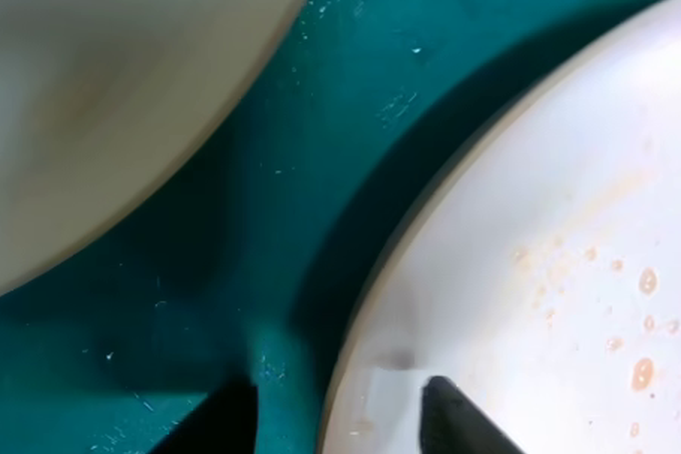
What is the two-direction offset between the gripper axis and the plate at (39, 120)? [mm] Left 48 millimetres and up 53 millimetres
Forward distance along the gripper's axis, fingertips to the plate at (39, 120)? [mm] 6 millimetres
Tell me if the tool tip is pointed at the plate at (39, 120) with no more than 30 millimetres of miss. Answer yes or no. No
